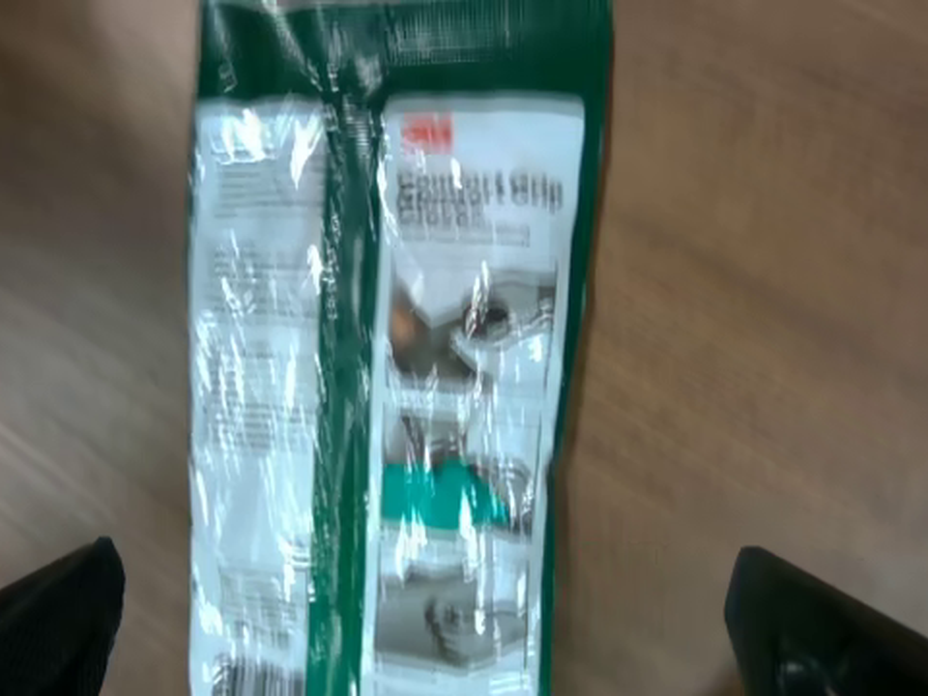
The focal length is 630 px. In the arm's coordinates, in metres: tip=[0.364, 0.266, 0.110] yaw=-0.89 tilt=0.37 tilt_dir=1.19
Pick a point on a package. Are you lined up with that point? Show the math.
Package: at (393, 348)
Where the gripper would land: (494, 414)
Error right in the picture ~ -0.034 m
Error up in the picture ~ 0.021 m
Picture right, in the arm's axes = (cos(yaw), sin(yaw)) = (cos(-0.89), sin(-0.89)) = (0.629, -0.777)
Picture up, in the arm's axes = (-sin(yaw), cos(yaw)) = (0.777, 0.629)
Move = error right * picture right + error up * picture up = -0.034 * (0.629, -0.777) + 0.021 * (0.777, 0.629) = (-0.005, 0.040) m
Goal = tip + move = (0.364, 0.266) + (-0.005, 0.040) = (0.359, 0.306) m
Length of the move = sqrt((-0.005)**2 + 0.040**2) = 0.040 m
Lined up (within 0.02 m)? 0.040 >= 0.02, so no
